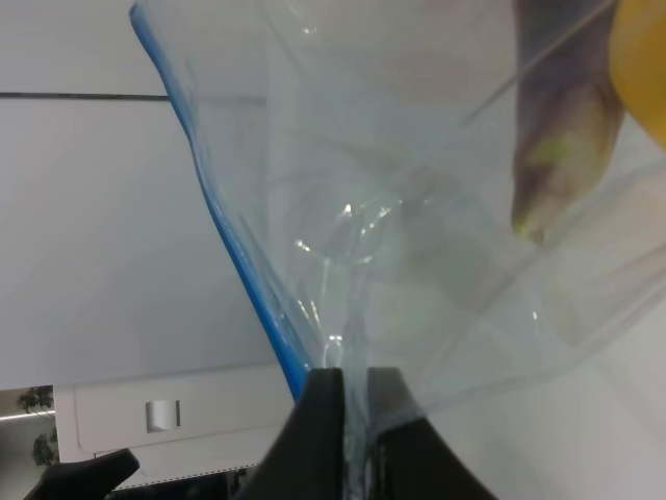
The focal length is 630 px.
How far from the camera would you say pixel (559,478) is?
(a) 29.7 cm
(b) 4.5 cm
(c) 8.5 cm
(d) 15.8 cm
a
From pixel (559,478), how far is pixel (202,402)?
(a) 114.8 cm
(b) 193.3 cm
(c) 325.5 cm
a
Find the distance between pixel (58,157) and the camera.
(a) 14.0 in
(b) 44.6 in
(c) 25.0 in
c
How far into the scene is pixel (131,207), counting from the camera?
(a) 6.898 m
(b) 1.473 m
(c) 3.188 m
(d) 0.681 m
d
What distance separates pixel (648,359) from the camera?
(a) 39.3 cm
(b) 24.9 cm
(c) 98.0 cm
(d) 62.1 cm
b
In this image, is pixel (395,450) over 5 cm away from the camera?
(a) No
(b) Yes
b
